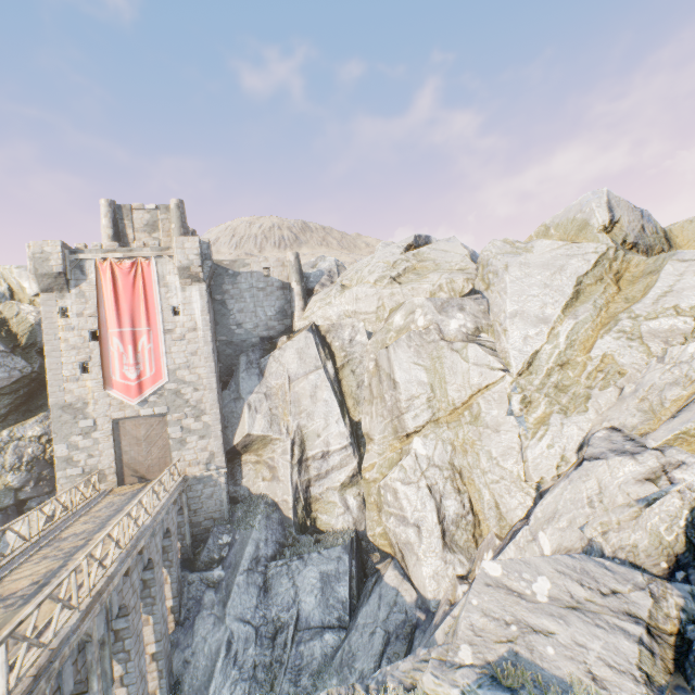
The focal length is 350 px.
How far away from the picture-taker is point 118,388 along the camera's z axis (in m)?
20.6

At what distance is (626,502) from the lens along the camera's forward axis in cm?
895

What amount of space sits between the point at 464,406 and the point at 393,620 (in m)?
9.43

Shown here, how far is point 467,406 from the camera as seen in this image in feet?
52.5

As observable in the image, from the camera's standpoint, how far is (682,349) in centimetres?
1130

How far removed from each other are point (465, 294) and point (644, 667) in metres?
18.0

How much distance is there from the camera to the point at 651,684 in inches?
211

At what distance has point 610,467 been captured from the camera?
9.75 meters

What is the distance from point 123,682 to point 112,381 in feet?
47.0

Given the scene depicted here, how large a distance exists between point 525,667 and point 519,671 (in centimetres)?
19

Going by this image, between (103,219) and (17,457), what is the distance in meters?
16.7

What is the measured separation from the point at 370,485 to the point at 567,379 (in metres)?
11.2

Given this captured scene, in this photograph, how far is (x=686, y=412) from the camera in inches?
372

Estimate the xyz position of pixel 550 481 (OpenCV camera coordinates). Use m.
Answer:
(7.37, 4.88, 12.64)

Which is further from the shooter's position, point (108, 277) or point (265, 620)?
point (108, 277)

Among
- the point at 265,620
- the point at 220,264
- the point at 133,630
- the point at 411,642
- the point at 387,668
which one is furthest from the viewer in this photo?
the point at 220,264

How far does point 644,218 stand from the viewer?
1759 cm

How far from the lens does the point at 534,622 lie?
630cm

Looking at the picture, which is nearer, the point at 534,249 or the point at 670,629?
the point at 670,629

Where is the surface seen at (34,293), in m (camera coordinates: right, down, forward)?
(-20.69, -3.55, 22.95)

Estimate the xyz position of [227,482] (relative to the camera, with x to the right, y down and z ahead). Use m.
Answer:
(-7.55, 8.51, 21.88)

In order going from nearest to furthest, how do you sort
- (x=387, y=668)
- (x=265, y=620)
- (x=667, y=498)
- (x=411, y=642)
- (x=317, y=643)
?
(x=387, y=668) < (x=667, y=498) < (x=411, y=642) < (x=317, y=643) < (x=265, y=620)

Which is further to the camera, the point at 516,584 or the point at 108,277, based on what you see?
the point at 108,277
